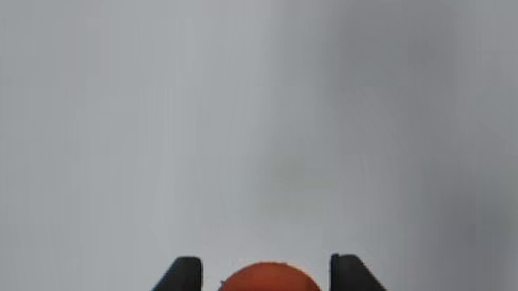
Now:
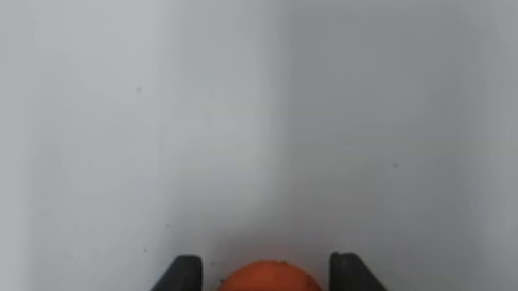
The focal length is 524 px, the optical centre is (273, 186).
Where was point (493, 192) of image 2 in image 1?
[419, 200]
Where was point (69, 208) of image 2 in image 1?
[204, 193]
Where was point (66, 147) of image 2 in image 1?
[205, 162]
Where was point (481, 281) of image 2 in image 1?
[410, 245]
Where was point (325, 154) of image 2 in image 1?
[338, 176]
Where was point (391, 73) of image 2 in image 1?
[373, 138]
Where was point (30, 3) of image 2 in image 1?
[193, 88]
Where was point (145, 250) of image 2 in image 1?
[241, 218]
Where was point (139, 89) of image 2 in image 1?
[245, 135]
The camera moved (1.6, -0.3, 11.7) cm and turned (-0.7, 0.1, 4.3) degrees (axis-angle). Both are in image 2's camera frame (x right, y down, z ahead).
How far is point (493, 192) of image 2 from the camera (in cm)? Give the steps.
In image 1: (419, 200)
Lens distortion: small
Without the rotation = (419, 200) rotated by (0.7, -0.1, -4.3) degrees = (418, 183)
Shift in x = 418 − 493 = -75 px
Pixels from centre = 418 − 273 = 145 px
Depth = (focal length × move right − pixels from centre × move ahead) / shift = (524 × 1.6 − 145 × 11.7) / (-75) = (838.4 − 1696.5) / (-75) = -858.1 / (-75) = 11.4 cm
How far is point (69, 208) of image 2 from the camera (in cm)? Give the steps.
In image 1: (204, 193)
Lens distortion: small
Without the rotation = (204, 193) rotated by (0.7, -0.1, -4.3) degrees = (204, 192)
Shift in x = 204 − 69 = 135 px
Pixels from centre = 204 − 273 = -69 px
Depth = (focal length × move right − pixels from centre × move ahead) / shift = (524 × 1.6 − (-69) × 11.7) / 135 = (838.4 − (-807.3)) / 135 = 1645.7 / 135 = 12.2 cm
